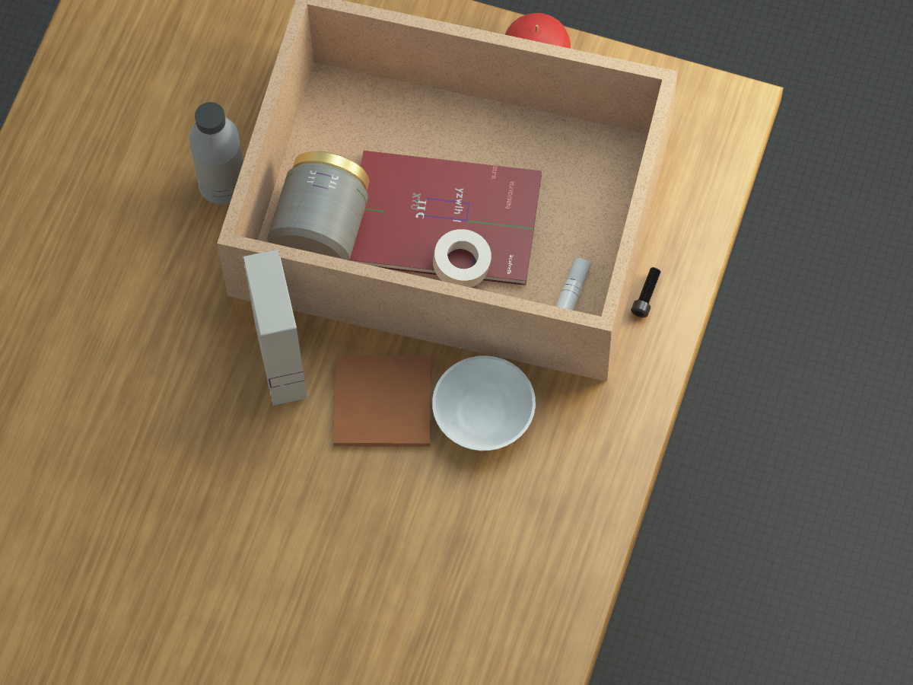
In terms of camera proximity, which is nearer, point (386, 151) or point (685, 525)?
point (386, 151)

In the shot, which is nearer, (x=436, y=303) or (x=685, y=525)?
(x=436, y=303)

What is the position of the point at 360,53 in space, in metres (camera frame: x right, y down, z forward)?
(-0.101, -0.304, 2.993)

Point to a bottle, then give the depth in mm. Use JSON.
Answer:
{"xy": [215, 153], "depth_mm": 2872}

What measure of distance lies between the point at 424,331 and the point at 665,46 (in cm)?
107.5

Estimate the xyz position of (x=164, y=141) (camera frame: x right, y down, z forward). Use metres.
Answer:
(-0.308, -0.211, 3.000)

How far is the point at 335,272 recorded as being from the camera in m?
2.805

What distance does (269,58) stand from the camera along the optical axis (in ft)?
9.976

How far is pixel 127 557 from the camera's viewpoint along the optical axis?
2.804 meters

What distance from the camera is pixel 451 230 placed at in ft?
9.630

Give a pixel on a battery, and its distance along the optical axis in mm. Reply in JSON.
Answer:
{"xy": [574, 284], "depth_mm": 2900}

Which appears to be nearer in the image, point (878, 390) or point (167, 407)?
point (167, 407)

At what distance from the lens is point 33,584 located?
2.794 meters

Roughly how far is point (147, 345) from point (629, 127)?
21.85 inches

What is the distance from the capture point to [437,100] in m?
3.012

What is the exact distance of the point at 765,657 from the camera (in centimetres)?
346.9

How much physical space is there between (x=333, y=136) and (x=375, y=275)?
0.255 metres

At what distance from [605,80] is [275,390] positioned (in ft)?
1.530

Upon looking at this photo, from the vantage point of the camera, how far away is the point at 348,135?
9.830ft
